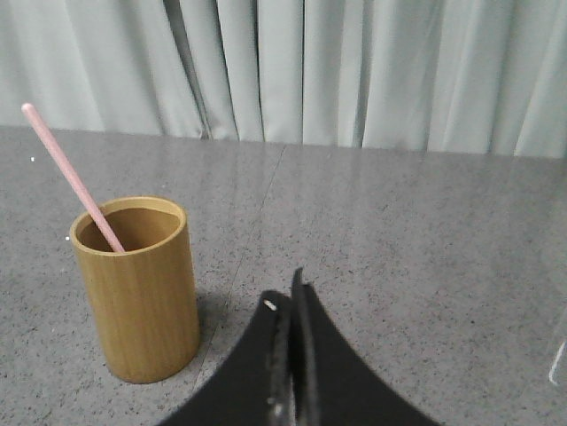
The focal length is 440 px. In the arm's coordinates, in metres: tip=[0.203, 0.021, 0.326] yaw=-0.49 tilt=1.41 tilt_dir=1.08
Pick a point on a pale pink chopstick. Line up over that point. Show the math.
Pale pink chopstick: pixel (71, 177)
Spot straight below the gripper: below the image
Gap right in the image ≈ -0.158 m
Gap up in the image ≈ 0.203 m
Image right, in the arm's axes = (cos(yaw), sin(yaw)) = (cos(-0.49), sin(-0.49)) = (0.882, -0.471)
Image up, in the arm's axes = (-sin(yaw), cos(yaw)) = (0.471, 0.882)
Move = gap right · image right + gap up · image up = -0.158 · (0.882, -0.471) + 0.203 · (0.471, 0.882) = (-0.044, 0.253) m
New position = tip + move = (0.203, 0.021) + (-0.044, 0.253) = (0.159, 0.274) m
Distance to move = √((-0.044)² + 0.253²) = 0.257 m
Lined up to begin with (within 0.02 m)? 0.257 ≥ 0.02, so no
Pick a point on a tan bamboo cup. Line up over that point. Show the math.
Tan bamboo cup: pixel (136, 288)
Spot straight below the gripper: below the image
Gap right in the image ≈ -0.109 m
Gap up in the image ≈ 0.151 m
Image right, in the arm's axes = (cos(yaw), sin(yaw)) = (cos(-0.49), sin(-0.49)) = (0.882, -0.471)
Image up, in the arm's axes = (-sin(yaw), cos(yaw)) = (0.471, 0.882)
Move = gap right · image right + gap up · image up = -0.109 · (0.882, -0.471) + 0.151 · (0.471, 0.882) = (-0.025, 0.185) m
New position = tip + move = (0.203, 0.021) + (-0.025, 0.185) = (0.178, 0.206) m
Distance to move = √((-0.025)² + 0.185²) = 0.187 m
Lined up to begin with (within 0.02 m)? 0.187 ≥ 0.02, so no
